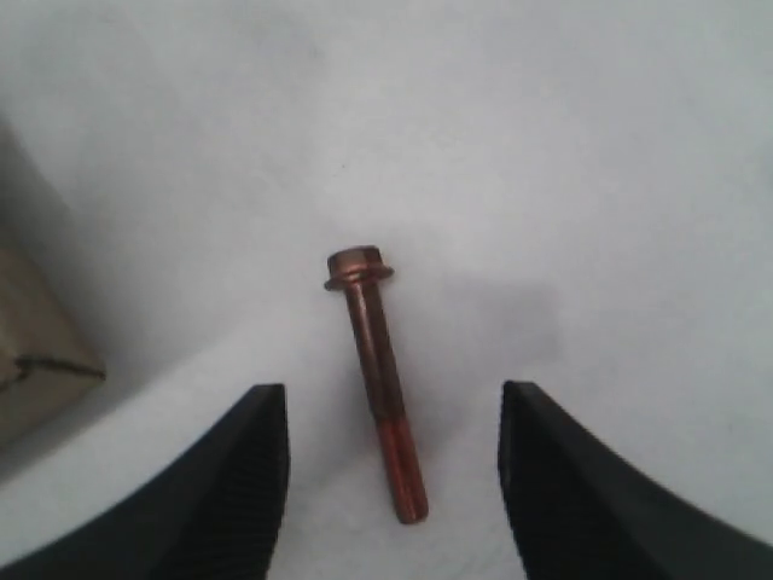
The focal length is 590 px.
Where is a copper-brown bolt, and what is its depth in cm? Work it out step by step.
Position in the image: (358, 268)
Edge pixels: (354, 248), (390, 487)
Size in the image = √((390 − 354)² + (487 − 248)²) = 242 px
Real size ≈ 6.5 cm
Distance = focal length × real size / size in the image = 590 × 6.5 / 242 = 15.8 cm
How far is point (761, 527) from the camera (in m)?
0.190
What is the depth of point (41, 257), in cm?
16.3
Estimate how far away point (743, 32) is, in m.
0.233
